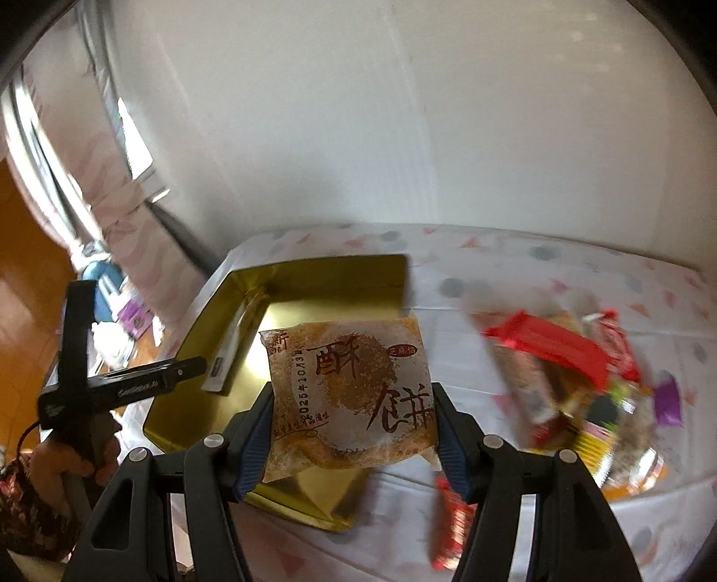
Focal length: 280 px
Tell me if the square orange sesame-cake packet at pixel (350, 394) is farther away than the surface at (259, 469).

yes

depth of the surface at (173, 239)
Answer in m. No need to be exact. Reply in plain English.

Estimated at 0.50 m.

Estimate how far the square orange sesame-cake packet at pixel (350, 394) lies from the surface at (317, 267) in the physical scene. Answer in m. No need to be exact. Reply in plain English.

About 0.26 m, straight-line.

